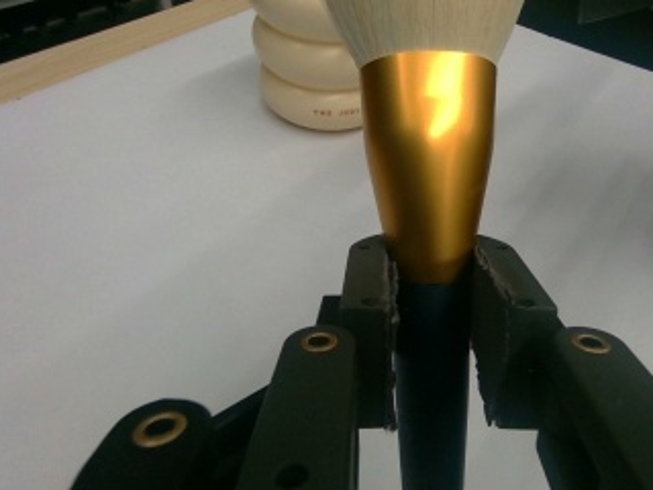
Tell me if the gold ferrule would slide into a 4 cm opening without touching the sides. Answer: yep
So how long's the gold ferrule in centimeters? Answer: 4.1
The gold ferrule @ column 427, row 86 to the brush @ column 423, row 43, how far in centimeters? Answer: 0.7
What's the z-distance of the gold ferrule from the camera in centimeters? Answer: 7.6
